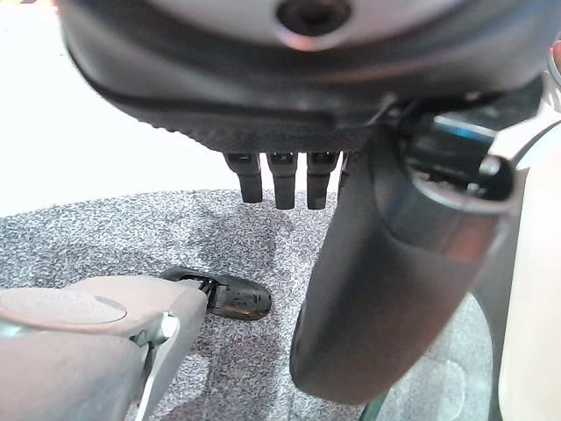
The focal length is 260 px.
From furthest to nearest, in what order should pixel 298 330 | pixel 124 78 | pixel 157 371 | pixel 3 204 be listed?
pixel 3 204 > pixel 157 371 > pixel 298 330 > pixel 124 78

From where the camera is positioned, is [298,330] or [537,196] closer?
[298,330]

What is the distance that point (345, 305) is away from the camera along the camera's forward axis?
0.068 m

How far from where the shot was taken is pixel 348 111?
0.179 feet

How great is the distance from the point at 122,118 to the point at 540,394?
60.5cm

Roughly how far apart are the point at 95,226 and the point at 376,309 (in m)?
0.499

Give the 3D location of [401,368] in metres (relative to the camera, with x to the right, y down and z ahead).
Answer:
(0.032, 0.042, 0.077)

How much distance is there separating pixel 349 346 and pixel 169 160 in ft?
1.589

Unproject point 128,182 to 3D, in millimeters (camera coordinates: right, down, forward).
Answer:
(-280, -67, 452)

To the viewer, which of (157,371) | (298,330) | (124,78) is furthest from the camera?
(157,371)

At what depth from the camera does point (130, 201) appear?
449 millimetres

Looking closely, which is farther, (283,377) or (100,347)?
(283,377)

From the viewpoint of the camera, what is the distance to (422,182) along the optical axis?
53 mm

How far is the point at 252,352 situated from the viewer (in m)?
0.461

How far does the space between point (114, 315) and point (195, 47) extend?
0.568 feet

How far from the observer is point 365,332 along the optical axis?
0.070 metres

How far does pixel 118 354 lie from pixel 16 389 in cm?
5.5

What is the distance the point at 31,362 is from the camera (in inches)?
4.00

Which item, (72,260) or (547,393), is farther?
(72,260)

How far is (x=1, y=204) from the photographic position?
40.2 centimetres

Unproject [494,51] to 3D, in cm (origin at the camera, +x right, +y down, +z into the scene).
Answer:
(3.3, -2.8, 4.3)

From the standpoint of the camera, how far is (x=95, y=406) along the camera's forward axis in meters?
0.117
